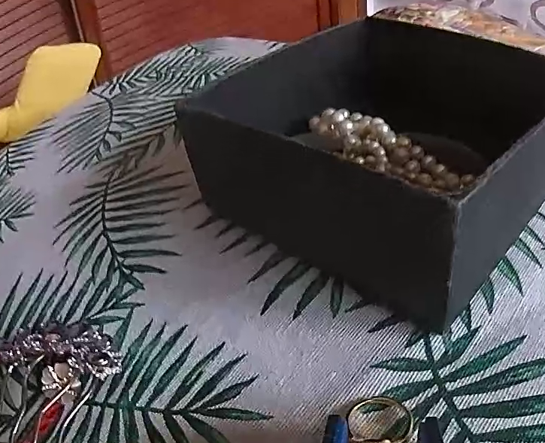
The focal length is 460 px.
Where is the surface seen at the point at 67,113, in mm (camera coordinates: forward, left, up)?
(388, 190, 104)

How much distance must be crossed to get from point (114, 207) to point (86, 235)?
0.022 m

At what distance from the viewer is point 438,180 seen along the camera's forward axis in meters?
0.194

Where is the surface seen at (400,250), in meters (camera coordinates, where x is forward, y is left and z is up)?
(0.131, -0.037, -0.008)

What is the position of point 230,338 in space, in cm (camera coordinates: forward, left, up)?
(16.1, 1.6, -4.1)

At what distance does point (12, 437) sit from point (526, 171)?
21.4cm

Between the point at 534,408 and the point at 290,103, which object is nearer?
the point at 534,408

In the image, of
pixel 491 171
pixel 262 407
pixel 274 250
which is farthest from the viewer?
pixel 274 250

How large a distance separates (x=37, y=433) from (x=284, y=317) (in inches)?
4.17

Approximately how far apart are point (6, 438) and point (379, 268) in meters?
0.158

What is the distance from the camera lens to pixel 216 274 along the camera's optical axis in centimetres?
18.8

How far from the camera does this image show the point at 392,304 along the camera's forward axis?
152 millimetres

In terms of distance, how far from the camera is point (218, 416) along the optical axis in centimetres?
13.8

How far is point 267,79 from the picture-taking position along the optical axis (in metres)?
0.214

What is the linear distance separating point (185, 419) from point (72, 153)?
0.245 metres

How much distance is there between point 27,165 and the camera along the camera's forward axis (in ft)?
1.084

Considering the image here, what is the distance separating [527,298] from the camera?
0.147 m

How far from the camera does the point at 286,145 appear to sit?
0.145 metres

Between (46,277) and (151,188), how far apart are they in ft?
0.241

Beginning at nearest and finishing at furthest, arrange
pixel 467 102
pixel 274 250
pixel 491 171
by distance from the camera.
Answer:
pixel 491 171, pixel 274 250, pixel 467 102

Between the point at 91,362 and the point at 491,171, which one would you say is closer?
the point at 491,171

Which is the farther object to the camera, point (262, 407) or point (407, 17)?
point (407, 17)

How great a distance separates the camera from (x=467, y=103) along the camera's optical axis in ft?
0.698
